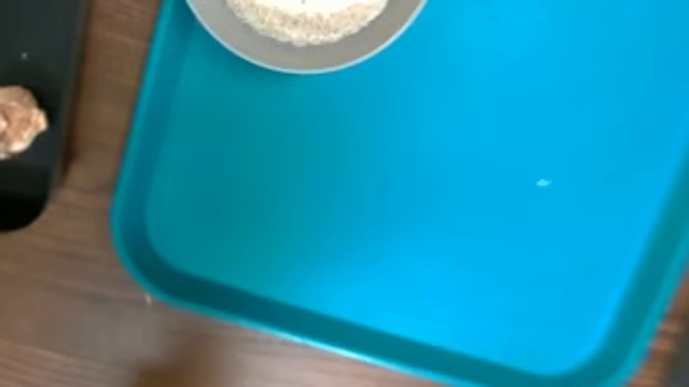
How far does the camera sit from the surface at (x=102, y=66)? -> 13.5 inches
Quick sanity check: the surface at (x=337, y=339) more than 7 inches out from the camera? -> yes
Tell me the distance between the surface at (x=261, y=357) and the surface at (x=312, y=98). -> 6.0 inches
How far into the scene is the surface at (x=312, y=98), counting from the camera? -> 13.8 inches
please estimate depth for the surface at (x=537, y=104) -> 14.1 inches
What's the straight distance from the surface at (x=537, y=104) over to the surface at (x=298, y=229)? -> 5.7 inches
What's the distance between the surface at (x=337, y=339) and the surface at (x=102, y=66)? -> 7.7 inches
Estimate the distance from the camera to the surface at (x=363, y=119). -> 13.9 inches
